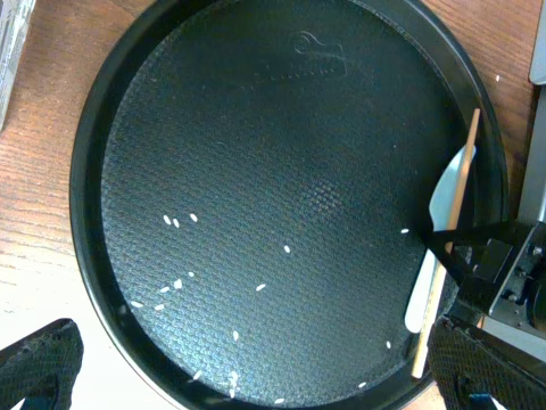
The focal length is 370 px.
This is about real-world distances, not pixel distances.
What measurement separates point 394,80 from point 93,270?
0.907 ft

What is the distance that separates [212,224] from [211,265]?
29 mm

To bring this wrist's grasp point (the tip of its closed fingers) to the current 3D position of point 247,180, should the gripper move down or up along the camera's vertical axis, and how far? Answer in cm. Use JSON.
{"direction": "up", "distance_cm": 5.2}

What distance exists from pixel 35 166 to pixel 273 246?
16.7 centimetres

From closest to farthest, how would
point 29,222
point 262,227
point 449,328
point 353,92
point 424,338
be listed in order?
point 449,328, point 29,222, point 262,227, point 353,92, point 424,338

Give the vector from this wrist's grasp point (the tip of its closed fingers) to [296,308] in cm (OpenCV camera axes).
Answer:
(2.3, 4.5, 19.0)

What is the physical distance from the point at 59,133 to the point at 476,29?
378 mm

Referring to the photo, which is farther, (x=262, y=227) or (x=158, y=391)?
(x=262, y=227)

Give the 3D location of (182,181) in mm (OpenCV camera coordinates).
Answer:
(-62, -16, 252)

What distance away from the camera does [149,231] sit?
243 millimetres

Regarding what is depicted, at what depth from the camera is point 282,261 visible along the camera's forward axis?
28.0 centimetres

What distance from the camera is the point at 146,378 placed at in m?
0.23

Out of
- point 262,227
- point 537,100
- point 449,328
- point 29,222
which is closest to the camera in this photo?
point 449,328

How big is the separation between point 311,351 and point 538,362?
9.24 inches

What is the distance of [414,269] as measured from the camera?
328mm

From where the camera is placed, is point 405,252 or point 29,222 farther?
point 405,252

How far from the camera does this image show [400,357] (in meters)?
0.32

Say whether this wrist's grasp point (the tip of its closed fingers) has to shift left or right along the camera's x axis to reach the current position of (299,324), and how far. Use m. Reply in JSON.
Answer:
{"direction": "right", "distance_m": 0.026}

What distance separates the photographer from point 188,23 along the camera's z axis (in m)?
0.25

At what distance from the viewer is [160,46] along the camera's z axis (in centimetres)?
24.6

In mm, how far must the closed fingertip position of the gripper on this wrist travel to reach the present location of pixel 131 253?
169

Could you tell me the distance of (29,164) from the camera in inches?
8.64

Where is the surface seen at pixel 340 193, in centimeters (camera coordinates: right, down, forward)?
(5.4, -1.0, 30.0)

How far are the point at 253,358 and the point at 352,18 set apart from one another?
0.28 metres

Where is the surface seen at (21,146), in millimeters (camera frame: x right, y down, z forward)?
(-154, -36, 218)

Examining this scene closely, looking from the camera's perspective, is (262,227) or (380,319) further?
(380,319)

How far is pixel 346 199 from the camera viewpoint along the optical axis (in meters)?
0.30
